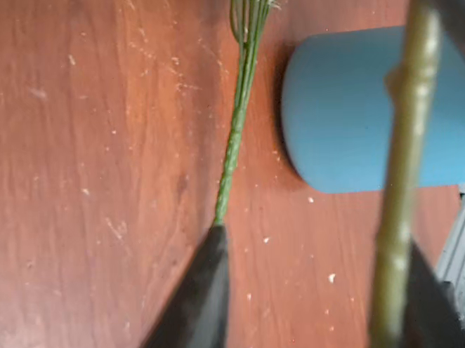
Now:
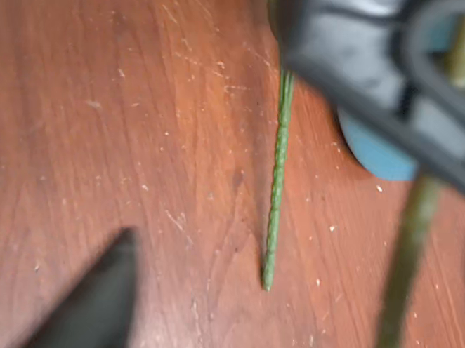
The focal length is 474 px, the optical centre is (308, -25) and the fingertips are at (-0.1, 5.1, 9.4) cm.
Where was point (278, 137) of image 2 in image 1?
[230, 142]
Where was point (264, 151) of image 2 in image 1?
[210, 156]
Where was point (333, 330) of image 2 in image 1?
[259, 347]
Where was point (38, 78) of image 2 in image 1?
out of view
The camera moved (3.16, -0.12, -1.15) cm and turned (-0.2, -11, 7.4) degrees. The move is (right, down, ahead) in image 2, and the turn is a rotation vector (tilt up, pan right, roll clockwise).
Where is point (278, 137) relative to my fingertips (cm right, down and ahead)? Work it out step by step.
Match in image 1: (230, 142)
Lens distortion: small
Without the rotation = (230, 142) rotated by (0.2, 11, -7.4) degrees = (343, 141)
Disparity in x = 343 - 278 = 65 px
Pixels from centre = 343 - 308 = 35 px
Depth = (focal length * move right - pixels from centre * move ahead) / disparity = (474 * 3.16 - 35 * (-1.15)) / 65 = (1497.84 - (-40.25)) / 65 = 1538.09 / 65 = 23.7 cm
Right of the camera ~ -1.5 cm
Down from the camera ~ 7.5 cm
Offset = (right, down, depth) - fingertips = (-1.5, 7.5, 23.7) - (-0.1, 5.1, 9.4) = (-1.4, 2.4, 14.3) cm
Is that point where the fingertips would close? no
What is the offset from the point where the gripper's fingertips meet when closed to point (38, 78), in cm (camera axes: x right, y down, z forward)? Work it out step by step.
Match in image 1: out of view, so can't triangulate
Estimated depth ~ 18.1 cm
Right of the camera ~ -10.3 cm
Down from the camera ~ 3.6 cm
Offset = (right, down, depth) - fingertips = (-10.3, 3.6, 18.1) - (-0.1, 5.1, 9.4) = (-10.2, -1.5, 8.7) cm
Is that point where the fingertips would close? no
